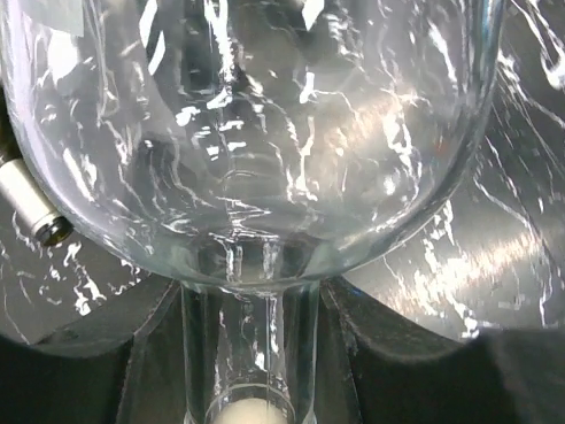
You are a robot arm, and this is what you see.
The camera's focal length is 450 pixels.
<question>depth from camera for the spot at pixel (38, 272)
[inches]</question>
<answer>15.1 inches</answer>
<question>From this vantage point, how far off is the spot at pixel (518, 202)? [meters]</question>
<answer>0.377 meters</answer>
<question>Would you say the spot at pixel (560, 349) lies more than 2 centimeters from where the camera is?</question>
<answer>Yes</answer>
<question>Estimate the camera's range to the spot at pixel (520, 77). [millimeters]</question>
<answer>381 millimeters</answer>
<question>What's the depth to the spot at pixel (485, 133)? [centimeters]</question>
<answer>38.0 centimeters</answer>
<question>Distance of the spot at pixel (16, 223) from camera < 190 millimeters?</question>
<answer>No</answer>
